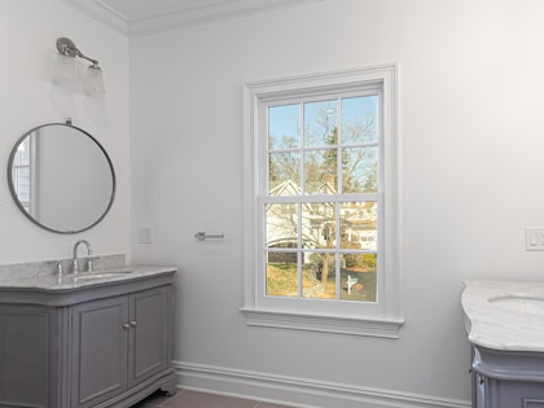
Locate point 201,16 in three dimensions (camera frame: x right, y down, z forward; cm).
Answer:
(-47, -132, 281)

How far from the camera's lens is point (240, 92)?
2.67m

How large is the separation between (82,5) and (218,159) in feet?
4.38

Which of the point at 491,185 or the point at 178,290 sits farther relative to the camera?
the point at 178,290

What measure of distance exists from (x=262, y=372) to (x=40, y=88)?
2260 millimetres

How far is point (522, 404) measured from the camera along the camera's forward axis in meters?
0.89

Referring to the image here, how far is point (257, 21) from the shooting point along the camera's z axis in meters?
2.65

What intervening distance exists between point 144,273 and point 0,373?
2.74 feet

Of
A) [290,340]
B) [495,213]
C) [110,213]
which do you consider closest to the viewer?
[495,213]

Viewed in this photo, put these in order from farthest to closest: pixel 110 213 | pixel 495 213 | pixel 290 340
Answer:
pixel 110 213
pixel 290 340
pixel 495 213

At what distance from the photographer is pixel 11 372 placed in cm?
210

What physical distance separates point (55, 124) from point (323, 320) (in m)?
2.10

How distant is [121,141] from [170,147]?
0.40 metres

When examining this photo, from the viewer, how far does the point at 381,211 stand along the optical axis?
7.33 ft

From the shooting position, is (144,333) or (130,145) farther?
(130,145)

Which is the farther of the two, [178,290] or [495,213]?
[178,290]

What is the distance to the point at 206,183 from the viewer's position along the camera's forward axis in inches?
109

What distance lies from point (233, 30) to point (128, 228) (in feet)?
5.40

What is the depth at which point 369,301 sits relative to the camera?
2.25 meters

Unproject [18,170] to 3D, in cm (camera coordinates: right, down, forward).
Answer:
(-143, -18, 239)

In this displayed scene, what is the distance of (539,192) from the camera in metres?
1.84

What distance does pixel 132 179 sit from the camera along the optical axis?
305 cm

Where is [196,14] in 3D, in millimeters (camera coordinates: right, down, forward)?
(-511, -1327, 2825)
